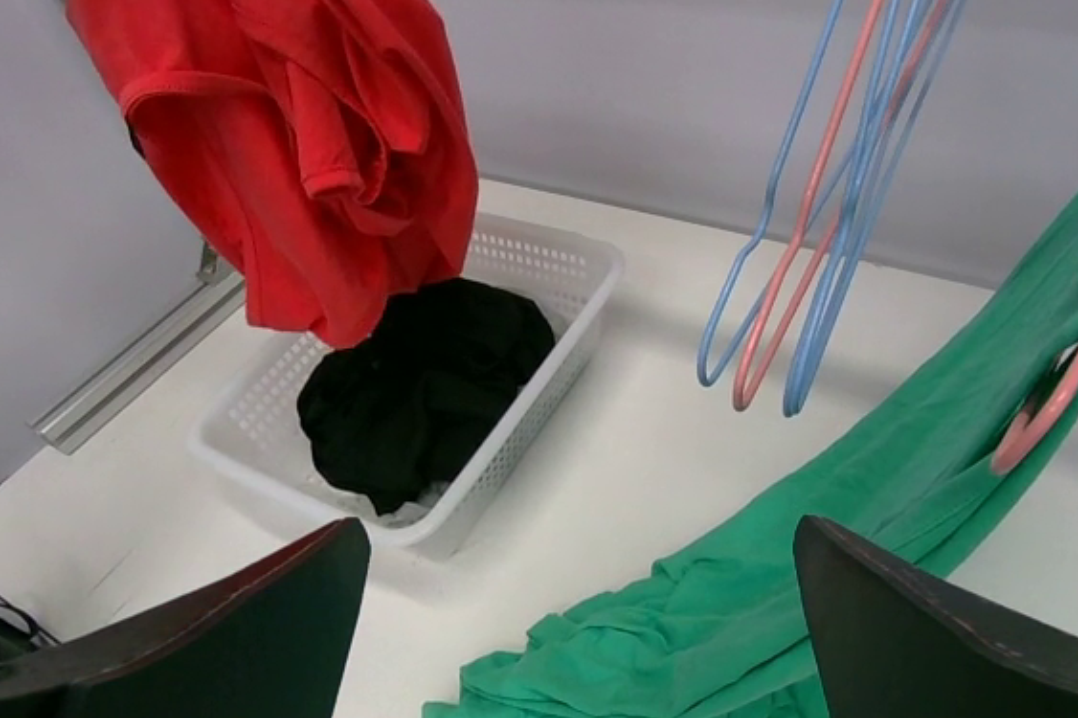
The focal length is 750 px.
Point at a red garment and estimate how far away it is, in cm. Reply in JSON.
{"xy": [295, 106], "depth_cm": 38.2}
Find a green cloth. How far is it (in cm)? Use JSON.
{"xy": [673, 678], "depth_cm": 40.2}
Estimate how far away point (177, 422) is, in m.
0.782
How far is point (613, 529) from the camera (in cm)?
62.1
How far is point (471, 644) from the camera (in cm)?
57.5
